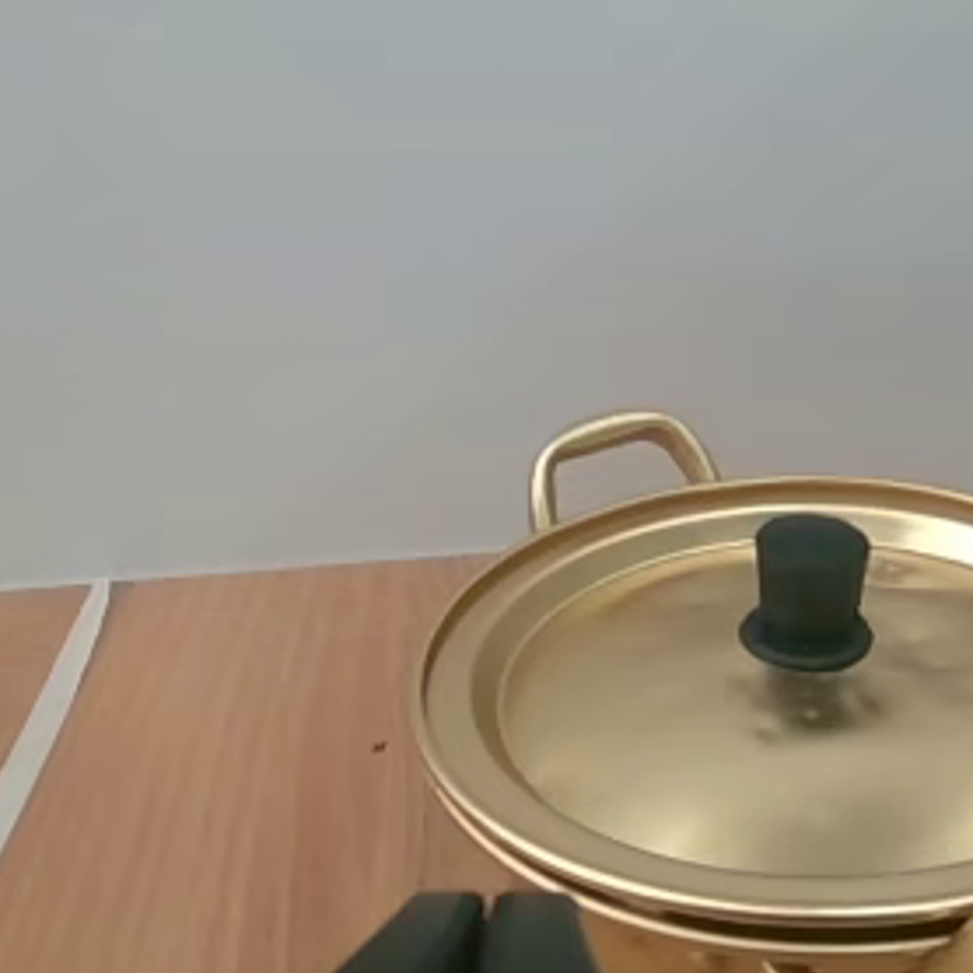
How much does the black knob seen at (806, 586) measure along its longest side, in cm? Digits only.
3.2
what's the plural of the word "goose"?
geese
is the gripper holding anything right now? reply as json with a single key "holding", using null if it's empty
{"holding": null}
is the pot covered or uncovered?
the pot is covered with its lid.
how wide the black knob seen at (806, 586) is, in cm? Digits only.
2.1
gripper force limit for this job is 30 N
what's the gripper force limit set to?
30 N
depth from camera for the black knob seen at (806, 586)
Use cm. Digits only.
27.3
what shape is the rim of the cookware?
round
